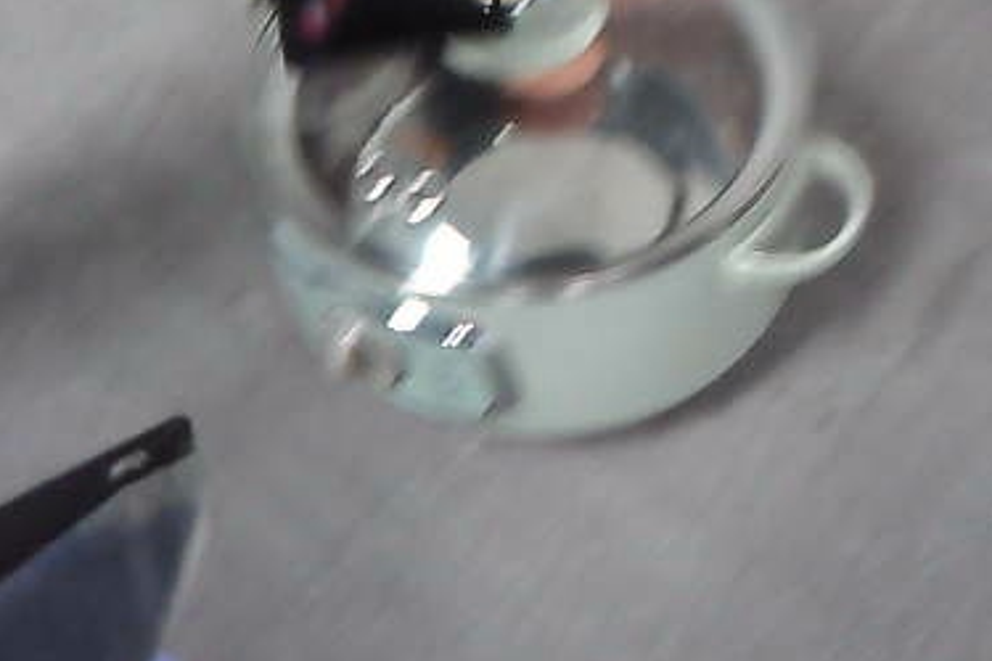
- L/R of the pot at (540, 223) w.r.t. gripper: left
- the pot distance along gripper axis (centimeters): 42.0
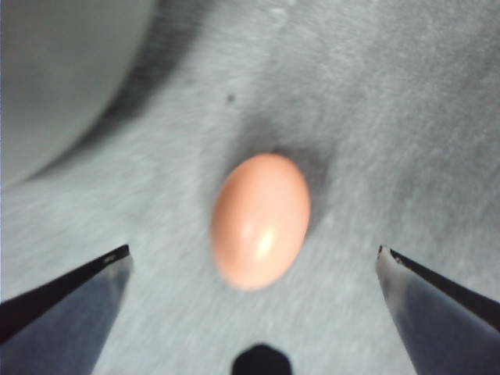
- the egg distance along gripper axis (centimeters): 1.7
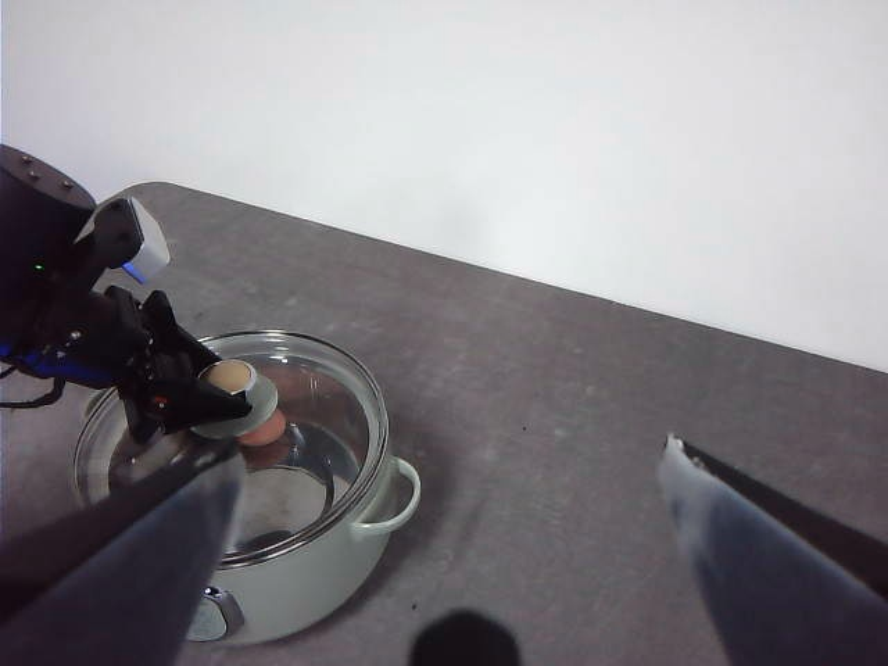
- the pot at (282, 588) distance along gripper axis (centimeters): 23.8
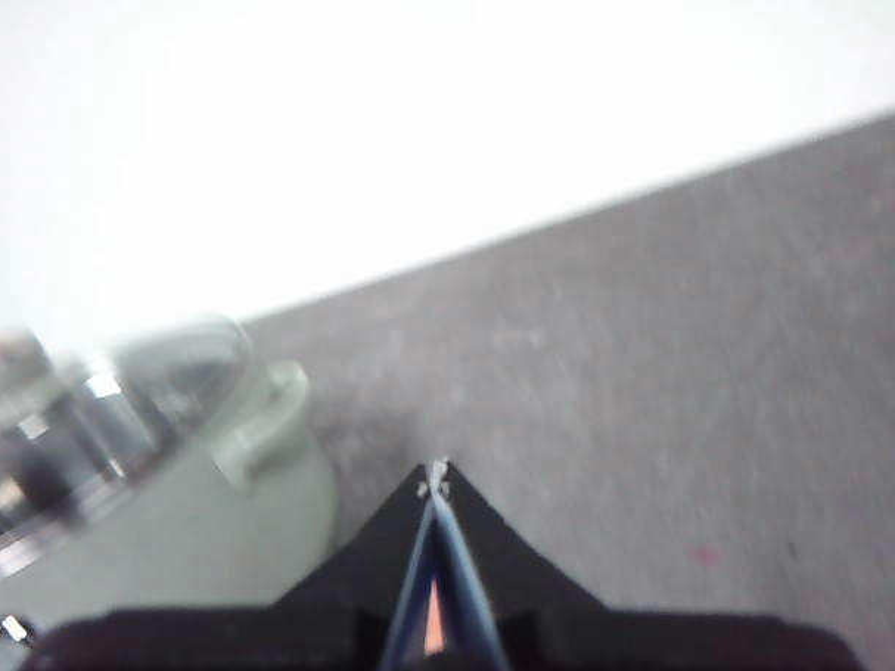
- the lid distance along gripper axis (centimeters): 25.1
